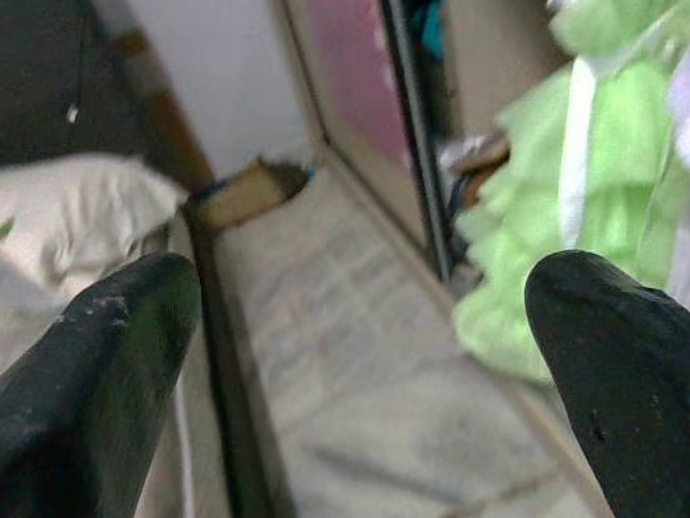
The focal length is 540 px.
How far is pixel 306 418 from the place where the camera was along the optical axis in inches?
40.77

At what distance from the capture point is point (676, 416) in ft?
0.206

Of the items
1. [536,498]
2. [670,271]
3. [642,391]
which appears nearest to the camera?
[642,391]

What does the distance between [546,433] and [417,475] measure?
218 millimetres

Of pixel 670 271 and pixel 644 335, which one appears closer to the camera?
pixel 644 335

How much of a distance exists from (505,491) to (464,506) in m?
0.068

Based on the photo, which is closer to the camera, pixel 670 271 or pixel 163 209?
pixel 670 271

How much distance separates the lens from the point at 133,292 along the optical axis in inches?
2.98

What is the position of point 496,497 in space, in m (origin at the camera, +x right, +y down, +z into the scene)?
(0.234, 0.370, 0.841)

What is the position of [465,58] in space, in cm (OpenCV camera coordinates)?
(21.4, -35.6, 94.8)

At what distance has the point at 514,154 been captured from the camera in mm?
659

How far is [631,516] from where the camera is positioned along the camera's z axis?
0.074 m

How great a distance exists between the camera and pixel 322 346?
3.823 ft

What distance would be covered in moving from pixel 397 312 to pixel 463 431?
0.322m

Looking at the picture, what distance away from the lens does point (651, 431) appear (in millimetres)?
68

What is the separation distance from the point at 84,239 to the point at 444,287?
0.670m

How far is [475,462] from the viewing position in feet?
2.918

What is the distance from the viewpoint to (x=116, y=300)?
7.2 centimetres

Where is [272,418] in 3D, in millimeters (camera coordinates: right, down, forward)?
(-144, 315, 1057)

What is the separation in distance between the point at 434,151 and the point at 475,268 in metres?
0.241

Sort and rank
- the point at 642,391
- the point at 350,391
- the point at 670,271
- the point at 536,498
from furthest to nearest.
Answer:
the point at 350,391
the point at 536,498
the point at 670,271
the point at 642,391

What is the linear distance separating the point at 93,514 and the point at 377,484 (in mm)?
911

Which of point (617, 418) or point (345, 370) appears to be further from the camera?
point (345, 370)
